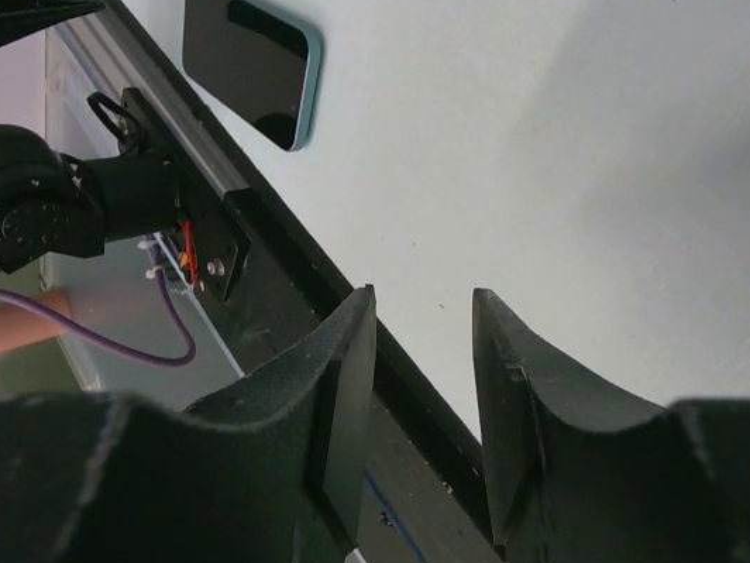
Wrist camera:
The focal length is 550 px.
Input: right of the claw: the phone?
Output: No
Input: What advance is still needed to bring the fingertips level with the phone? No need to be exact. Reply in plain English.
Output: The phone: 0.21 m.
